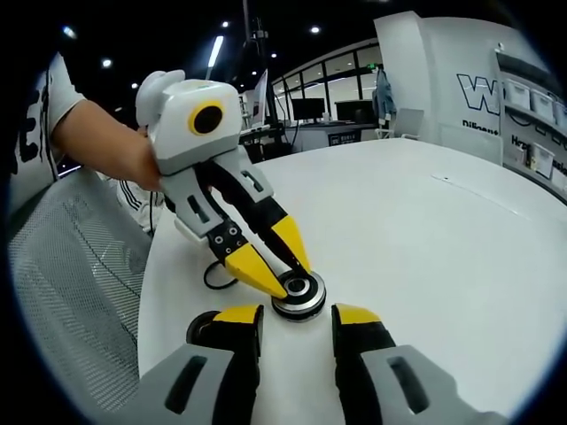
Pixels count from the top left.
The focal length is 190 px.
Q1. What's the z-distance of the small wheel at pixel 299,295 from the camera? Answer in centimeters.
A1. Depth: 12.7 cm.

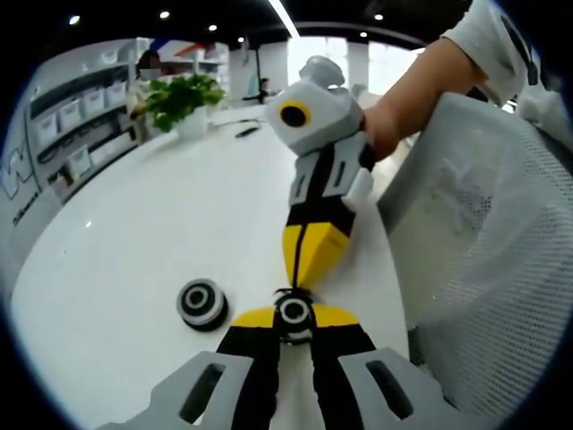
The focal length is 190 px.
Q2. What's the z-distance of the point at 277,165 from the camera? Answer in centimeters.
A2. Depth: 35.4 cm.

